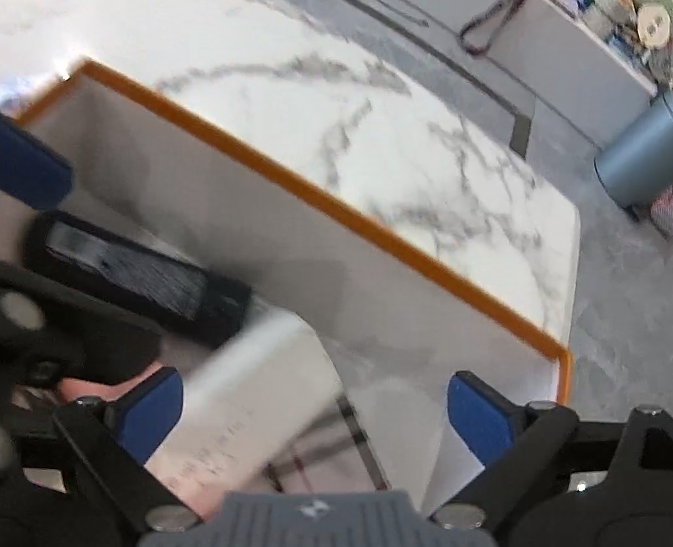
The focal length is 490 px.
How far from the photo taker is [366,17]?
1.311 metres

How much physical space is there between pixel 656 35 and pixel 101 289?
1.809 m

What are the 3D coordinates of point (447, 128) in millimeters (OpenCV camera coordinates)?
(115, -148, 481)

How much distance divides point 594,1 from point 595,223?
0.771 meters

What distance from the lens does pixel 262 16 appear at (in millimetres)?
453

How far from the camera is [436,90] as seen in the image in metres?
1.252

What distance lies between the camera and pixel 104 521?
5.1 cm

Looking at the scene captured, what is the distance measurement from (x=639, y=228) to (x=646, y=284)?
236 millimetres

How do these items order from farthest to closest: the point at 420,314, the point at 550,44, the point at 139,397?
the point at 550,44
the point at 420,314
the point at 139,397

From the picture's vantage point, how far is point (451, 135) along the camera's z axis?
18.79 inches

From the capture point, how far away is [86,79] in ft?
0.667

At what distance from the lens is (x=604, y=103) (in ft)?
4.625

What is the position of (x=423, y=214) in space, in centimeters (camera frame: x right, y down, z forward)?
(7.3, -4.9, 40.5)

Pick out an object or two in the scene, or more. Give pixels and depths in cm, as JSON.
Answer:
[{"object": "white case", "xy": [253, 396], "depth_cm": 20.9}]

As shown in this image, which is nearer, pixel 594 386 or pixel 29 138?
pixel 29 138

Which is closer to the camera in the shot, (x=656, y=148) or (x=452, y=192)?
(x=452, y=192)

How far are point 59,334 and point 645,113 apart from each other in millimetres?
1676

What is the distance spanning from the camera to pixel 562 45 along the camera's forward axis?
4.403 feet
